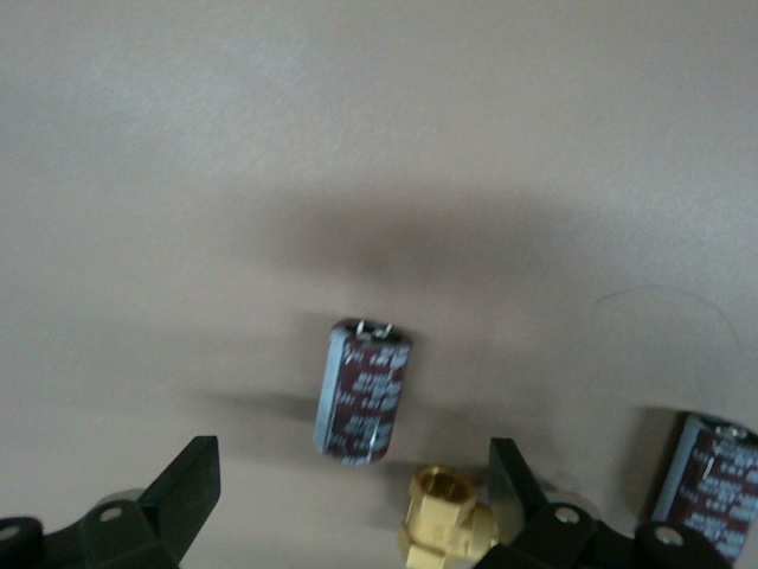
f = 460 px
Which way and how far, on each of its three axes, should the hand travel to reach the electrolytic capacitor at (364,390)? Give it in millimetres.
4 mm right, then 27 mm up, then 2 mm back
